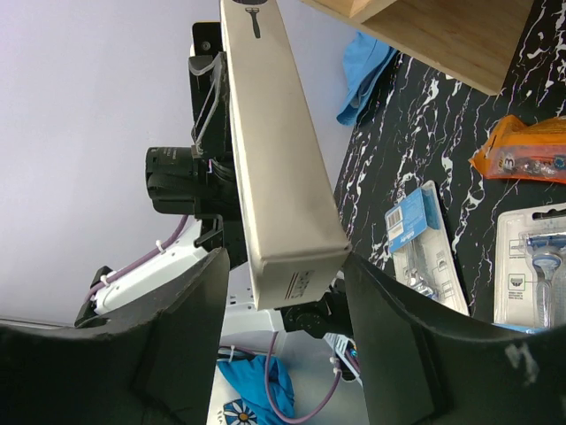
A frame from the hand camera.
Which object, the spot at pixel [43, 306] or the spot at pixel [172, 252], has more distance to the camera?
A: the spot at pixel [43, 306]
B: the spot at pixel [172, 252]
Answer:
A
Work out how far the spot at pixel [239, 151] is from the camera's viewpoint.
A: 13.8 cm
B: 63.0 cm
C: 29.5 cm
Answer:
A
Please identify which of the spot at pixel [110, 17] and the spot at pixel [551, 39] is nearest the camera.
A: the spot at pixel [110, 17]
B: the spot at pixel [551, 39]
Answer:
B
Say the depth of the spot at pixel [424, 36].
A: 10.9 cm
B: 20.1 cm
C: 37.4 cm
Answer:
C
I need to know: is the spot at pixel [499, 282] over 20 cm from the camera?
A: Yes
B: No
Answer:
A
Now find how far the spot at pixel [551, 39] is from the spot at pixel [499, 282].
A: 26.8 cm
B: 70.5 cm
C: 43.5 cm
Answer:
A
